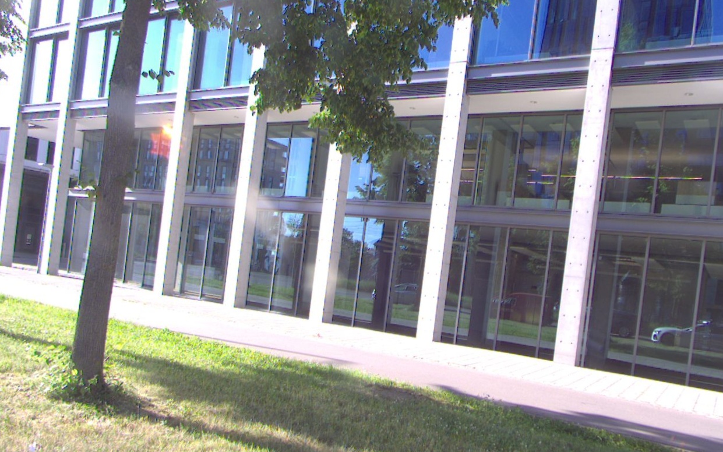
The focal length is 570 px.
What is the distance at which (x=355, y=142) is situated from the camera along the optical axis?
677cm

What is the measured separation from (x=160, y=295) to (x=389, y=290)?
891cm

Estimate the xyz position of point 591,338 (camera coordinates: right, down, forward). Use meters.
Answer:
(6.69, 3.14, 16.19)

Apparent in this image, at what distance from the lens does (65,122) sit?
26495 mm

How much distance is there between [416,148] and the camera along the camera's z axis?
6.21 metres

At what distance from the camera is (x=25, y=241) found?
168ft

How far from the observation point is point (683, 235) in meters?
13.8

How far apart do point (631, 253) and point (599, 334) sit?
31.0ft

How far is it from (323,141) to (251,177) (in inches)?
494

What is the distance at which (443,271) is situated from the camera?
15.4 m

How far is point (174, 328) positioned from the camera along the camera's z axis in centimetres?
1276

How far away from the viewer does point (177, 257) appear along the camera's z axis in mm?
21931

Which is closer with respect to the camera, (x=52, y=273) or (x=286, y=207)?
(x=286, y=207)

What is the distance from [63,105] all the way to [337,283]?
54.8 feet

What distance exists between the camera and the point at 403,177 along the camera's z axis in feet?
61.2

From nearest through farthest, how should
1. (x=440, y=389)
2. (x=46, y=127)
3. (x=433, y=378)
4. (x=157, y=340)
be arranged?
(x=440, y=389) → (x=433, y=378) → (x=157, y=340) → (x=46, y=127)

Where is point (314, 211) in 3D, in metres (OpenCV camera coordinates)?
(-1.62, -0.46, 20.32)

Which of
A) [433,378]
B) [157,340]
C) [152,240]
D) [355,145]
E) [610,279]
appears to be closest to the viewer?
[355,145]

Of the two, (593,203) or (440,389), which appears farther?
(593,203)

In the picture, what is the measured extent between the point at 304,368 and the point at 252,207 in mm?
11382

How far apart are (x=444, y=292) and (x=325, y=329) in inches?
134

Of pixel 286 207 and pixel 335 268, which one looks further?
pixel 286 207

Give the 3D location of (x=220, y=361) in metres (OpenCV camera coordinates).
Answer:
(-2.15, 1.99, 8.72)
